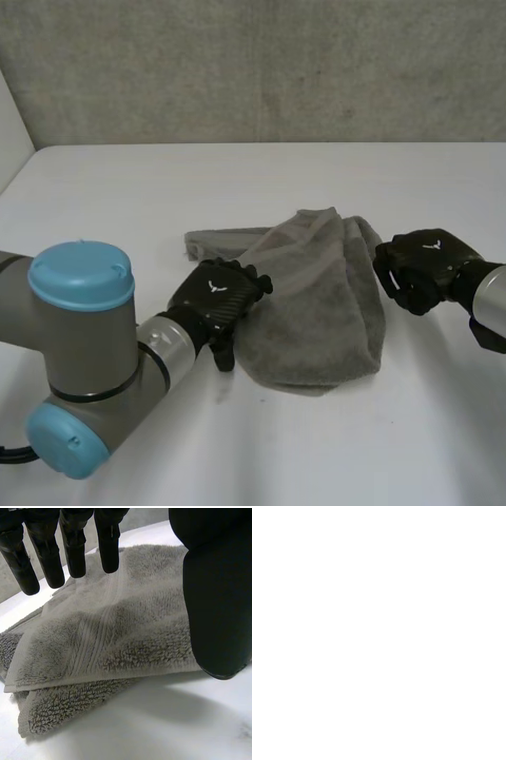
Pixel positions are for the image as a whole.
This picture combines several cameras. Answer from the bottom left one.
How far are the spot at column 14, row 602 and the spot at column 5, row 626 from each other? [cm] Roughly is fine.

17

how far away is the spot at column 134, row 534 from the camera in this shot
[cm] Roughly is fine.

78

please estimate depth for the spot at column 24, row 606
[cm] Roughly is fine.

47

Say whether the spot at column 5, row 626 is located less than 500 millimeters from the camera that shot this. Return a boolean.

True

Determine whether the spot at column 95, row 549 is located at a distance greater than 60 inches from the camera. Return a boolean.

False

